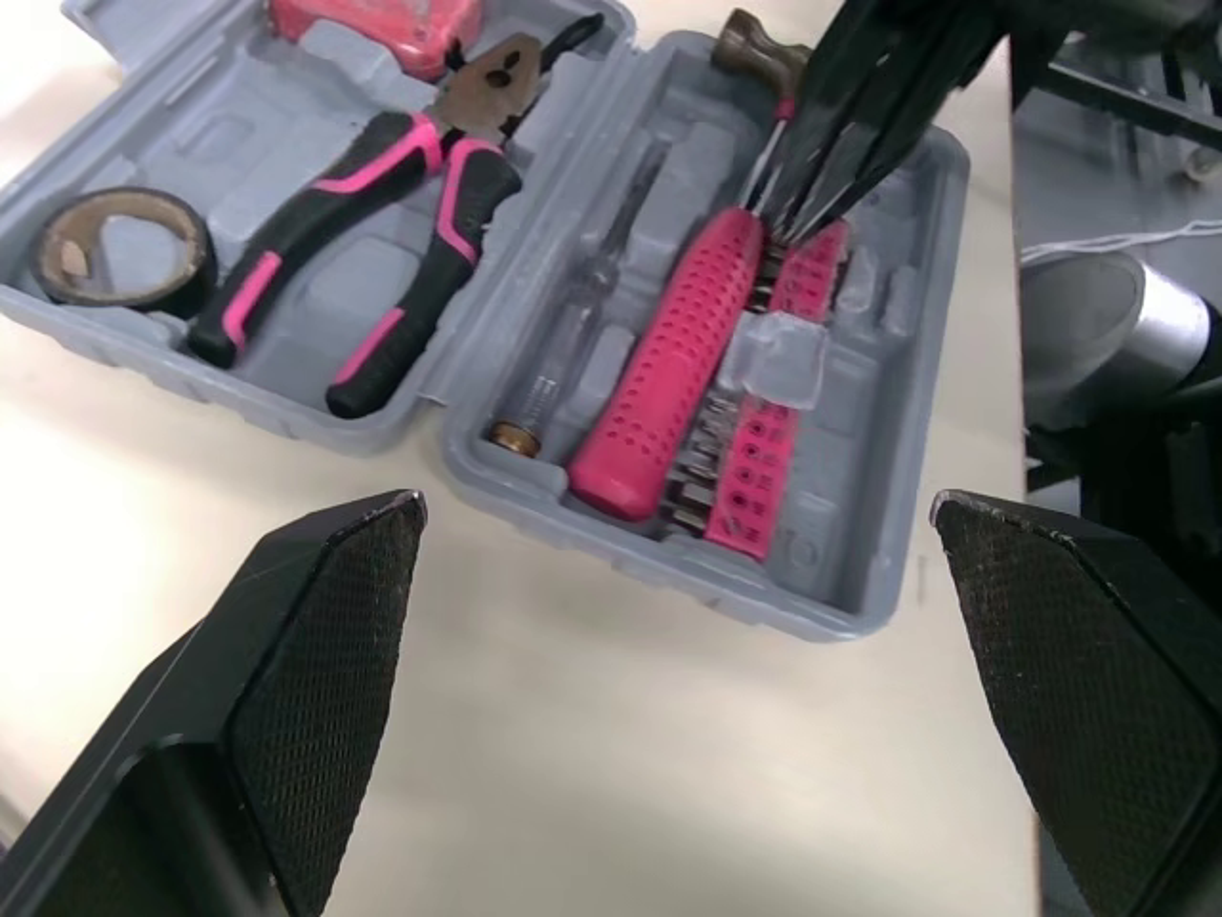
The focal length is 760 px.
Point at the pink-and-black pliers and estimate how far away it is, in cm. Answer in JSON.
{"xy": [489, 94], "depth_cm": 24.7}
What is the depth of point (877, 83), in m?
0.191
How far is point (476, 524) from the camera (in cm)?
19.2
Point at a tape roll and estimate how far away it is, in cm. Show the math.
Location: (65, 266)
Edges: (39, 238), (214, 259)
Size in pixels = sqrt((214 - 39)^2 + (259 - 238)^2) = 176 px
True size ≈ 4.4 cm
Distance = focal length * true size / size in pixels = 760 * 4.4 / 176 = 19.0 cm
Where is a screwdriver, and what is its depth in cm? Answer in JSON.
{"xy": [531, 400], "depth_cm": 20.3}
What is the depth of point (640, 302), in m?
0.229
